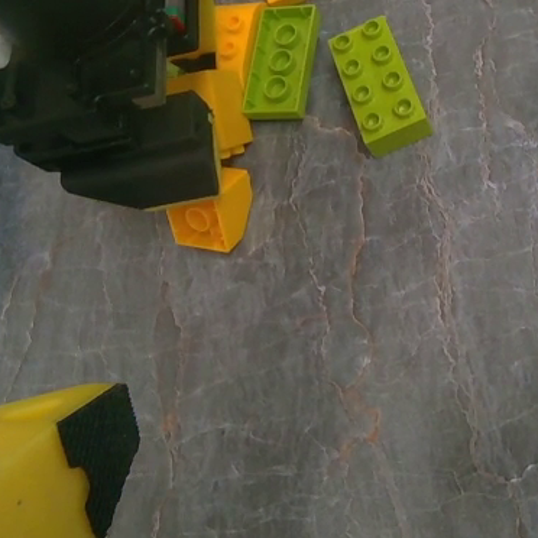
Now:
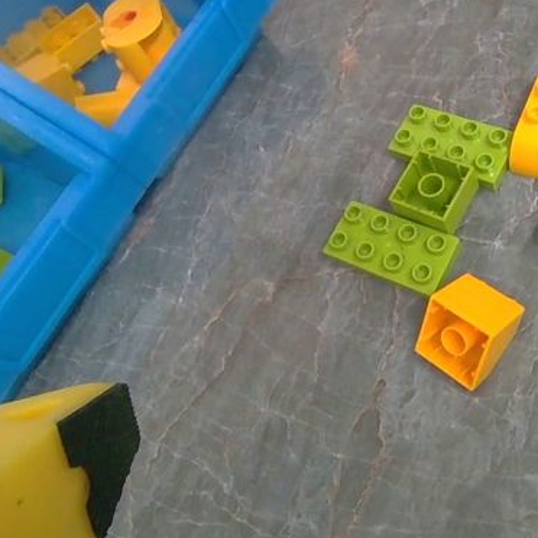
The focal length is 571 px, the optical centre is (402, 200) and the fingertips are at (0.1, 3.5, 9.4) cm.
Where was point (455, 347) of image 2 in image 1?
[200, 224]
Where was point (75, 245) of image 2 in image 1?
out of view
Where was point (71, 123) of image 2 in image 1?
out of view
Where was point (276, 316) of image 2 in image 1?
[60, 276]
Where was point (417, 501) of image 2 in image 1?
[220, 355]
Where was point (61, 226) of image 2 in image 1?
out of view
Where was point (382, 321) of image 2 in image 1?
[149, 237]
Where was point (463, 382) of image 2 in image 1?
[220, 248]
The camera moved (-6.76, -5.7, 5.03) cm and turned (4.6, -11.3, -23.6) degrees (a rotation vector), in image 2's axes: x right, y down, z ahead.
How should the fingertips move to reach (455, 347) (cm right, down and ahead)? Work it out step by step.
Match in image 1: (200, 224)
Lens distortion: small
Without the rotation = (200, 224) rotated by (-4.6, 11.3, 23.6) degrees = (315, 210)
Parallax in x = 315 − 455 = -140 px
Pixels from centre = 315 − 402 = -87 px
Depth = (focal length × move right − pixels from centre × move ahead) / parallax = (571 × (-6.76) − (-87) × 5.03) / (-140) = (-3859.96 − (-437.61)) / (-140) = -3422.35 / (-140) = 24.4 cm
Right of the camera = (x − centre x) × depth / focal length = (455 − 402) × 24.4 / 571 = 2.3 cm
Down from the camera = (y − centre y) × depth / focal length = (347 − 200) × 24.4 / 571 = 6.3 cm
Offset = (right, down, depth) − fingertips = (2.3, 6.3, 24.4) − (0.1, 3.5, 9.4) = (2.2, 2.8, 15.0) cm
If I closed now, would that point be between the fingertips? no
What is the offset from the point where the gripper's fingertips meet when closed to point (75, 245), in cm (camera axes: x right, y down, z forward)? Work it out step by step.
Match in image 1: out of view, so can't triangulate
Depth ≈ 29.4 cm
Right of the camera ≈ -17.0 cm
Down from the camera ≈ 2.3 cm
Offset = (right, down, depth) − fingertips = (-17.0, 2.3, 29.4) − (0.1, 3.5, 9.4) = (-17.1, -1.2, 20.0) cm
If I closed now, would that point be between the fingertips? no
